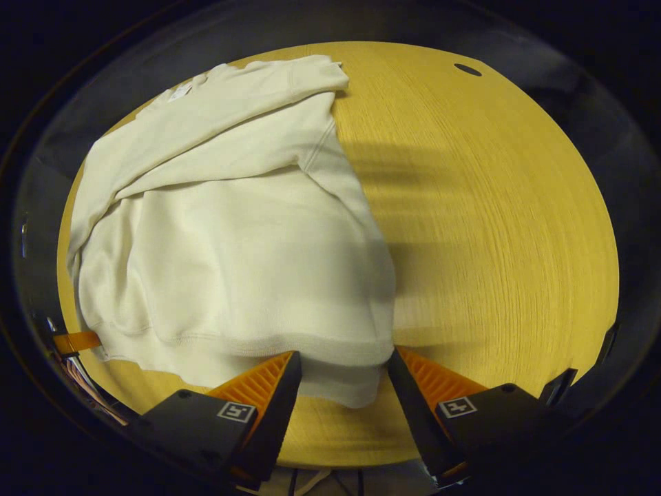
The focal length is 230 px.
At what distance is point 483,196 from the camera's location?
154 mm

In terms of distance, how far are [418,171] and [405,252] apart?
80mm

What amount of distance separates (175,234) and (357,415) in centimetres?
20.8

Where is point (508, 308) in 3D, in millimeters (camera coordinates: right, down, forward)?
(140, 53, 127)

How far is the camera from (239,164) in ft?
0.51

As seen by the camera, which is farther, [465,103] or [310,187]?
[465,103]

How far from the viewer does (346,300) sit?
0.13 m

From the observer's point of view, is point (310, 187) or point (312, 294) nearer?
point (312, 294)

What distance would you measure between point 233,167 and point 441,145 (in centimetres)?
18.7

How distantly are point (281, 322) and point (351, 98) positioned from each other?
9.95 inches

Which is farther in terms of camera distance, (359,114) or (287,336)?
(359,114)

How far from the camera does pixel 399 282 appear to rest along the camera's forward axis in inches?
5.43

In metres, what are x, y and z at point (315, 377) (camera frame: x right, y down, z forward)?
(-0.012, 0.097, 0.124)

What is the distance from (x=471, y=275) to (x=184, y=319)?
212 mm

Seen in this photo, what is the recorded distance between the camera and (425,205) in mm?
153

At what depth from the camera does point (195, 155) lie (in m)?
0.16

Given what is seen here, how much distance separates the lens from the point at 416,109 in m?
0.19

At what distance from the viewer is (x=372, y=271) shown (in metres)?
0.14

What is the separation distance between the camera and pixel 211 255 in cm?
13.9

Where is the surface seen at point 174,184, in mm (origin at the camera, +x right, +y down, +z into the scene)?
(-139, -64, 153)

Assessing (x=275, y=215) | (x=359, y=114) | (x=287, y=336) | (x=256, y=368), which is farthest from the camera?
(x=359, y=114)

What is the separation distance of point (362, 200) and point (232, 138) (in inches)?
5.36

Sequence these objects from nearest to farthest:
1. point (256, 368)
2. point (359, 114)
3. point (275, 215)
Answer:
point (256, 368)
point (275, 215)
point (359, 114)
